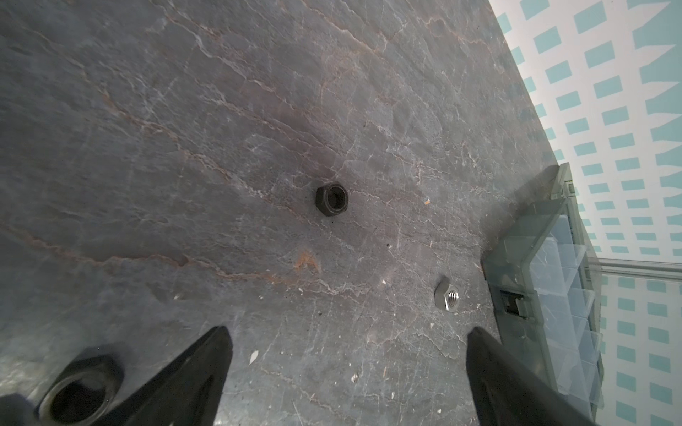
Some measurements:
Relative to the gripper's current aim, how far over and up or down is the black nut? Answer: Left 0.7 cm, up 1.5 cm.
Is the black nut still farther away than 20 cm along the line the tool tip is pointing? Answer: Nope.
